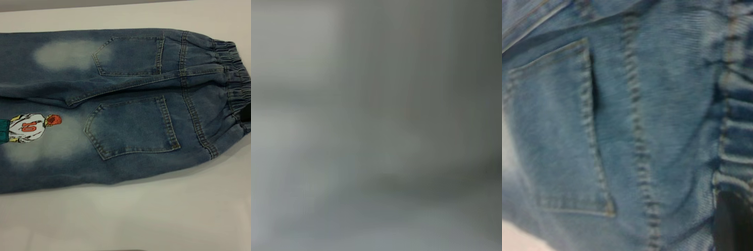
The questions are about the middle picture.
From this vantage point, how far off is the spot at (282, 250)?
Approximately 146 mm.
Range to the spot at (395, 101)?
Depth: 139 mm.
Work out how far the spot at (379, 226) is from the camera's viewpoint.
Looks like 146 mm.
